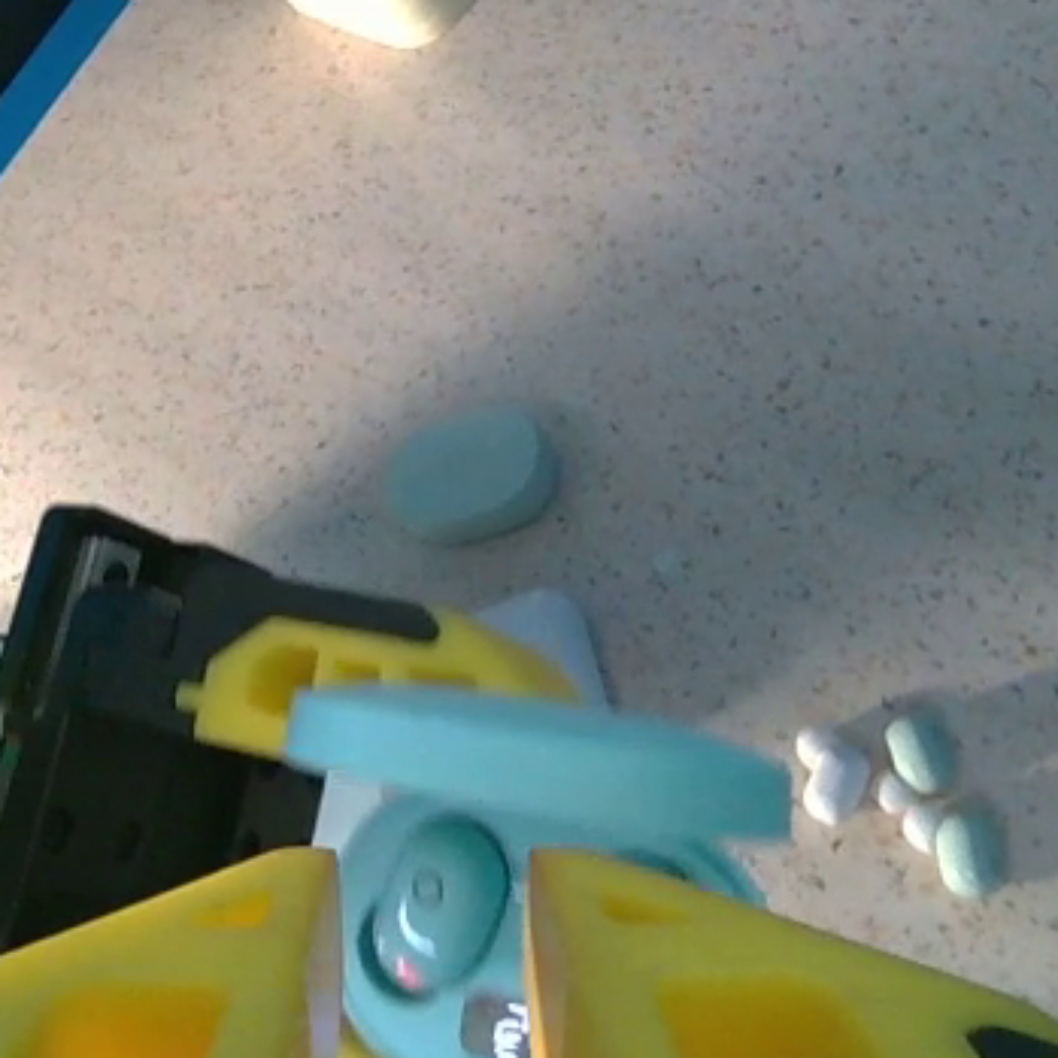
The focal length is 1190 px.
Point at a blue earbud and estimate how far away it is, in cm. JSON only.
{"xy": [447, 892], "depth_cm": 15.1}
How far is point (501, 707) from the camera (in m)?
0.129
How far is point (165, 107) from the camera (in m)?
0.613
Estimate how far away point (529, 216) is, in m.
0.472
